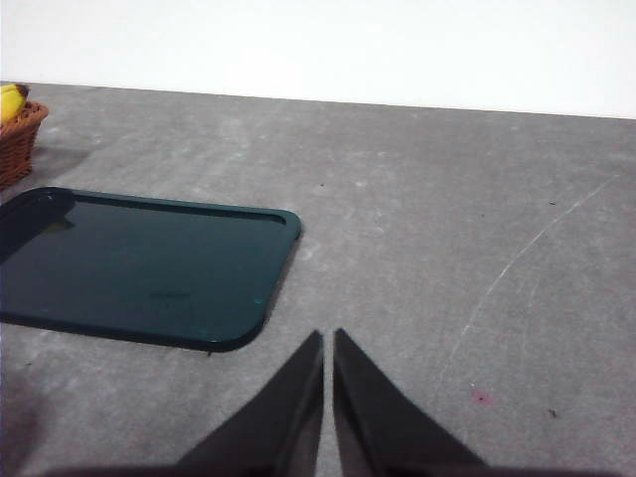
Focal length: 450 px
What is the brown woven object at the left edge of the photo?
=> A wicker basket
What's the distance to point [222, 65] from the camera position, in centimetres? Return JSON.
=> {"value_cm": 69.7}
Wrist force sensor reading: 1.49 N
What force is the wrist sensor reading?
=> The wrist force sensor reads 1.49 N.
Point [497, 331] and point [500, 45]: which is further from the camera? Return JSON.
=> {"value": "point [500, 45]"}
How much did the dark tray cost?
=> I can't tell what the tray cost from a photo.
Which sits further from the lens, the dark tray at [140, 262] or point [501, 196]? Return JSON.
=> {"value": "point [501, 196]"}
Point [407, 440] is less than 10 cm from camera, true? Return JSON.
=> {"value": true}
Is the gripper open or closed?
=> The gripper looks closed or very nearly closed, with its fingertips close together.
